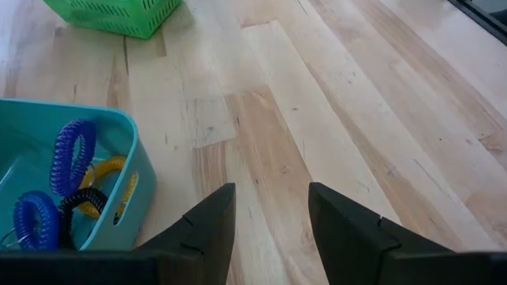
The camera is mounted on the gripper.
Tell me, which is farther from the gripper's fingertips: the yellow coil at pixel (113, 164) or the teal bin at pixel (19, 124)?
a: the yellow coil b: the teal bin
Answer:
b
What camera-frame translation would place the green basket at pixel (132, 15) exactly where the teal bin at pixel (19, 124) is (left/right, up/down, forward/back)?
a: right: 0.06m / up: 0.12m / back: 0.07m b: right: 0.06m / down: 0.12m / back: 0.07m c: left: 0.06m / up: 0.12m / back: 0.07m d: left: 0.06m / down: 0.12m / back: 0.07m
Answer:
d
